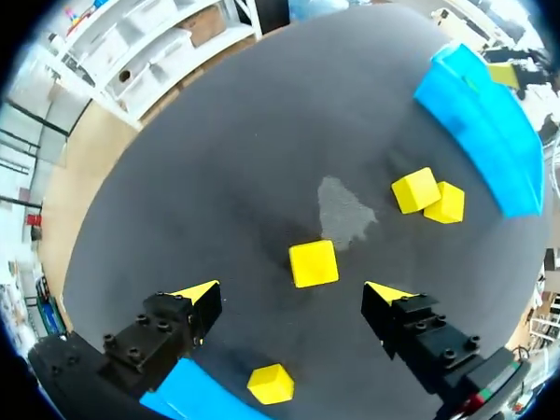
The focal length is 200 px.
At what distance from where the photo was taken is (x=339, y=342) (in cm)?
14.7

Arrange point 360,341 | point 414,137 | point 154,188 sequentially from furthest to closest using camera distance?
point 154,188 → point 414,137 → point 360,341

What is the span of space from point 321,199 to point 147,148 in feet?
0.709

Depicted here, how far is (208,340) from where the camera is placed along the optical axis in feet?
0.522

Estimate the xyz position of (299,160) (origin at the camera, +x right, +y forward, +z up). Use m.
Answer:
(0.017, 0.175, 0.046)

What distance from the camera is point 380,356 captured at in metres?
0.138

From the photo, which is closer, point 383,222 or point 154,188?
point 383,222

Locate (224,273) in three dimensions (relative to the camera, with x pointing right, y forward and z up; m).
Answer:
(-0.051, 0.167, -0.057)

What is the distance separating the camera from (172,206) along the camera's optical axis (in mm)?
182

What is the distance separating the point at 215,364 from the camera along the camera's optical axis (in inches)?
6.06

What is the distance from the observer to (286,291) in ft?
0.523

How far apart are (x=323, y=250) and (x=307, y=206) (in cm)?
4.7

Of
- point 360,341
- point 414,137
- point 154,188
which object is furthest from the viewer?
point 154,188

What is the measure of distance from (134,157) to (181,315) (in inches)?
9.02

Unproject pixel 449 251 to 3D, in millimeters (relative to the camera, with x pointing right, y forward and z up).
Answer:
(177, 146, -43)

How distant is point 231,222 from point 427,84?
258 millimetres

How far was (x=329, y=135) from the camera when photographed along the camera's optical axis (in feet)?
0.577

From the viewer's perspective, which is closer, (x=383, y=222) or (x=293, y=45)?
(x=383, y=222)

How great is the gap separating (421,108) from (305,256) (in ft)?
0.734

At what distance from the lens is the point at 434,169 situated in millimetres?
160

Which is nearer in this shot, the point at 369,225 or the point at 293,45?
the point at 369,225

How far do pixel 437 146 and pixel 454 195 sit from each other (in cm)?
7.5

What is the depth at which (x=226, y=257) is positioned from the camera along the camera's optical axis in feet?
0.555
